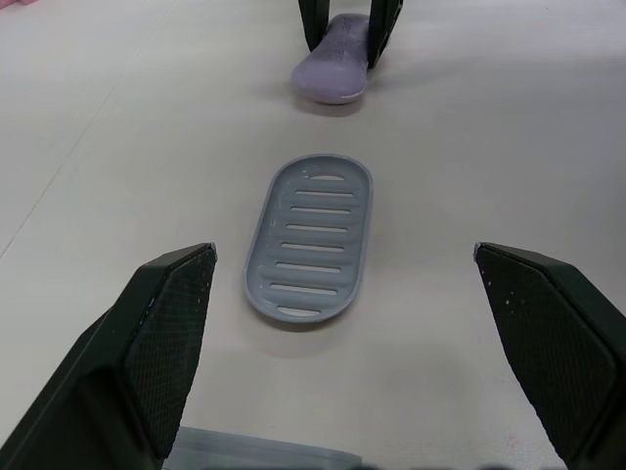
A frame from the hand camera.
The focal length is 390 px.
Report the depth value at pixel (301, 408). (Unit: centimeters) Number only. 14.6
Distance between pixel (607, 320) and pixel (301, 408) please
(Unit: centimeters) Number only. 11.2
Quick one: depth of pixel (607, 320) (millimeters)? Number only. 62
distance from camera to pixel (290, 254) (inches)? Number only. 7.5
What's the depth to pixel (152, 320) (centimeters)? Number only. 6.5
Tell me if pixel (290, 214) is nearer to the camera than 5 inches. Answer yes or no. No.
